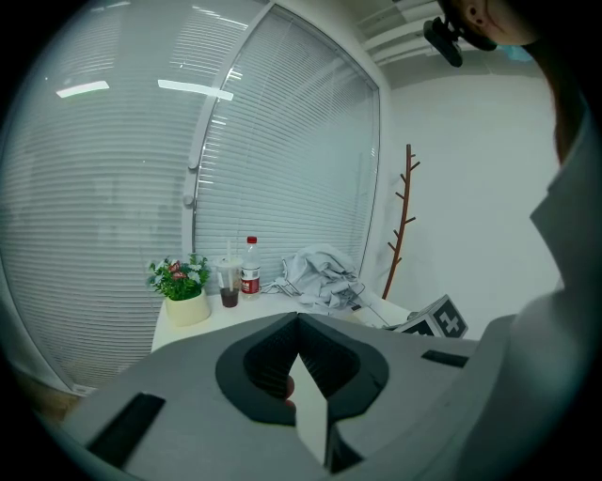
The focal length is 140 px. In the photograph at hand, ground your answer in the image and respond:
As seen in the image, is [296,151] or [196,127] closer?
[196,127]

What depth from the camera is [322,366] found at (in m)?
0.07

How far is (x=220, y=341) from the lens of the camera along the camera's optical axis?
6.2 centimetres

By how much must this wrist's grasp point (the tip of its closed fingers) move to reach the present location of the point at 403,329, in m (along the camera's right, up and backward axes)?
(0.133, -0.070, -0.042)

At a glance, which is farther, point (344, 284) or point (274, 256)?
point (274, 256)

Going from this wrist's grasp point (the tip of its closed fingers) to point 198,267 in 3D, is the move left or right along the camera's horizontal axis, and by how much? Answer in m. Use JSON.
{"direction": "left", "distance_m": 0.288}

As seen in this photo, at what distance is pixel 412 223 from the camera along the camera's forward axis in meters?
0.95

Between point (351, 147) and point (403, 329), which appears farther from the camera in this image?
point (351, 147)

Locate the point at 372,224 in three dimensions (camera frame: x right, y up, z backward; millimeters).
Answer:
(563, 126, -1035)

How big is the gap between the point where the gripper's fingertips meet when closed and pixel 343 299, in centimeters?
45.2

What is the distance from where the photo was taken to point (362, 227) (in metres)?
0.98

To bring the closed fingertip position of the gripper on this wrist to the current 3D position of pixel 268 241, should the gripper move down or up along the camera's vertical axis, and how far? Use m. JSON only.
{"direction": "up", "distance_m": 0.046}

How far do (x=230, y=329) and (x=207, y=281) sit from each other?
0.46 metres

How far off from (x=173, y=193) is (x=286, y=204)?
406 mm

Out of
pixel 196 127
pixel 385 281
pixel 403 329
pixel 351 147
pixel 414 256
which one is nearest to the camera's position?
pixel 403 329

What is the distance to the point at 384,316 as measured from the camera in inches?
17.34

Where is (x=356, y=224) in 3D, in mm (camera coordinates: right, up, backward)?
(382, 104, -926)

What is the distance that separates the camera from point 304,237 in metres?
0.67

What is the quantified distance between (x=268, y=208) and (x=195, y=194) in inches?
10.29

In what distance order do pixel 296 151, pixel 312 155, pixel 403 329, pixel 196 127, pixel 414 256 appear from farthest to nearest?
1. pixel 414 256
2. pixel 312 155
3. pixel 296 151
4. pixel 196 127
5. pixel 403 329

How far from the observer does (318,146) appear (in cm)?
60.6

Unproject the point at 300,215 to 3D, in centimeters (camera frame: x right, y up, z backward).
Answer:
(-0.1, 11.1, -63.0)

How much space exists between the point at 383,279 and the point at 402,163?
1027mm

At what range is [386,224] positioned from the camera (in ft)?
3.69

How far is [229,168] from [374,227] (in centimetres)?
106.9

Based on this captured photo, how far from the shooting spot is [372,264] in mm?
1186

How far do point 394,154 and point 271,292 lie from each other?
1.41 metres
